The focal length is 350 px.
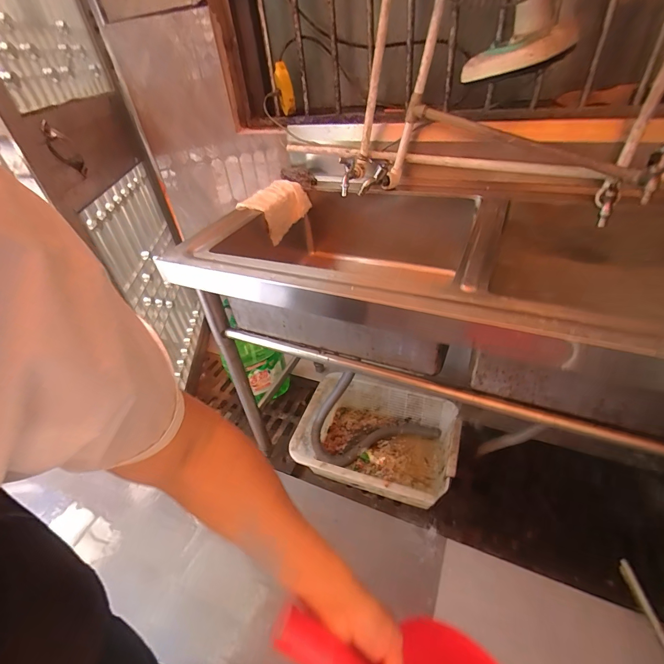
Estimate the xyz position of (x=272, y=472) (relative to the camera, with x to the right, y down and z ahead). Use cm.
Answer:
(-6.2, 14.6, 35.9)

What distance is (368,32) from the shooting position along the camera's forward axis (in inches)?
35.07

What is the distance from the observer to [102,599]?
1.763ft

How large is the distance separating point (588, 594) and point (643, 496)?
12.93 inches

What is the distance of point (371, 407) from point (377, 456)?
18.4 centimetres

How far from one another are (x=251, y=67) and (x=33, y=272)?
1208 millimetres

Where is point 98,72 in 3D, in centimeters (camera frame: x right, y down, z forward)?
(-75.0, -83.5, 111.1)

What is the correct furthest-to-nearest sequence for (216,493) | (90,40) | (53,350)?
(90,40) > (216,493) > (53,350)

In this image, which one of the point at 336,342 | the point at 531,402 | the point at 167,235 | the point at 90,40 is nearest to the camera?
the point at 531,402

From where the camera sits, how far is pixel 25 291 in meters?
0.14

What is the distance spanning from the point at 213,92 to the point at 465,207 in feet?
2.93

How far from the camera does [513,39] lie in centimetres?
69.2

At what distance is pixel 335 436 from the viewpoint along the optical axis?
1.26 metres

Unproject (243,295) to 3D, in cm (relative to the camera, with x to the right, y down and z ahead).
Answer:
(-16.6, -6.9, 65.0)

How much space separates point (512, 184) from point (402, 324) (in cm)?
56.8

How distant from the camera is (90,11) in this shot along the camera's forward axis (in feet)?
3.51

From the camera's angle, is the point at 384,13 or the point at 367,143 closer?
the point at 384,13

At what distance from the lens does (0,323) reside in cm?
14.3

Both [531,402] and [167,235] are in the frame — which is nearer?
[531,402]

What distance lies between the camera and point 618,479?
1.04 meters

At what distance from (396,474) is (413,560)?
9.43 inches

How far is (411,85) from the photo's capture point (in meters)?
0.98

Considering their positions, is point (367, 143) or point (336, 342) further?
point (367, 143)
